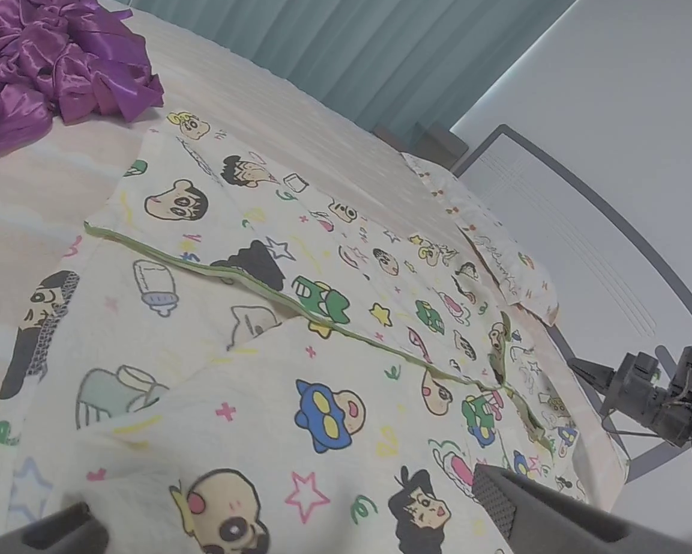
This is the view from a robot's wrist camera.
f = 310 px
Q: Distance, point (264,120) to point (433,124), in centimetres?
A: roughly 150.7 centimeters
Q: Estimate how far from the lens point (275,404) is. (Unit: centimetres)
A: roughly 13.8 centimeters
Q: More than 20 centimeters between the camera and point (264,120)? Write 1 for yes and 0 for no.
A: 1
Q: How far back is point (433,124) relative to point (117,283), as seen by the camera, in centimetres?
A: roughly 156.9 centimeters
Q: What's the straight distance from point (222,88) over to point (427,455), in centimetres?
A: roughly 61.0 centimeters
